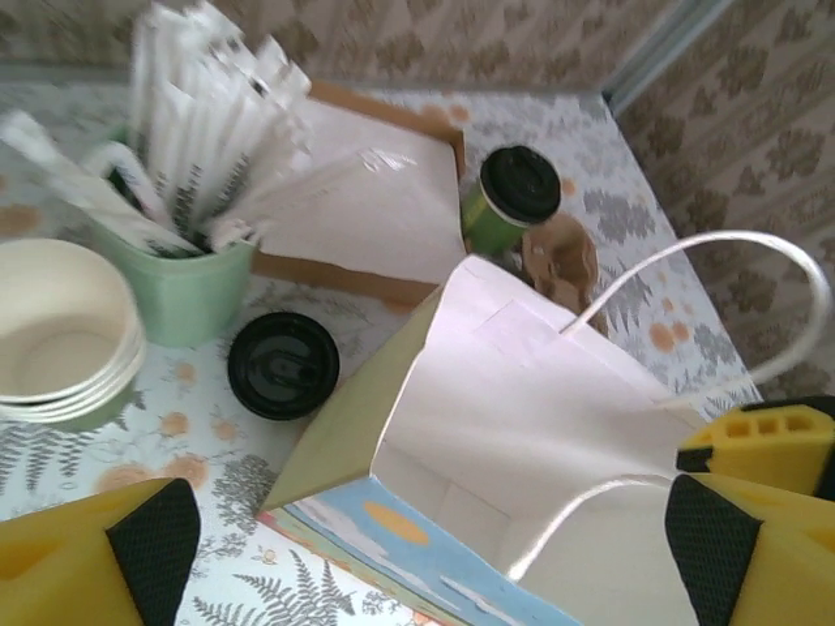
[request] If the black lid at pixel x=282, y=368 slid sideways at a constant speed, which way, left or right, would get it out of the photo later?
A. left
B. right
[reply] B
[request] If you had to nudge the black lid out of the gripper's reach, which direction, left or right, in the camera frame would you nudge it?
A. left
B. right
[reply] A
